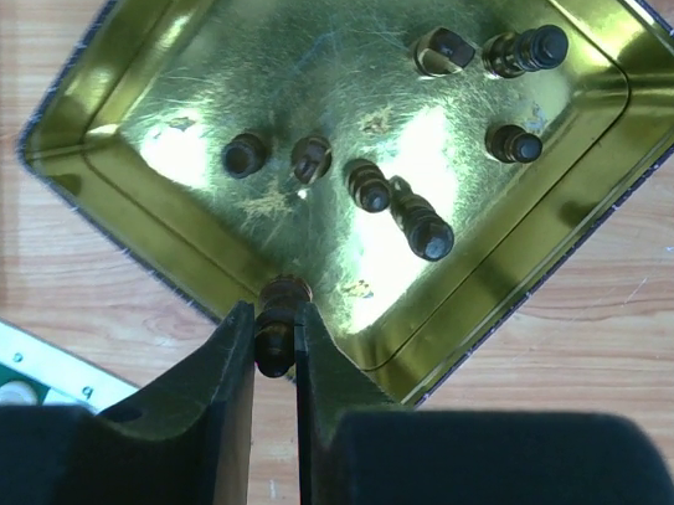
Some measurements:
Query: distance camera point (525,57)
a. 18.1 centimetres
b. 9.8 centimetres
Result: a
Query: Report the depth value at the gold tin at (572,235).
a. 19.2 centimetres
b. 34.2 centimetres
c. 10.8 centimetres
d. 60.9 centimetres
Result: a
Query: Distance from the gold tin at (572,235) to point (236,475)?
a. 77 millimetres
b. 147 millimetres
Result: b
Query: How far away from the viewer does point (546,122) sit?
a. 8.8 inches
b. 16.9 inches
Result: a
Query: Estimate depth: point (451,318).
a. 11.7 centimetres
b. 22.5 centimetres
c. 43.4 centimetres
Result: b
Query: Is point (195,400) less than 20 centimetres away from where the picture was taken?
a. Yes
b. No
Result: a
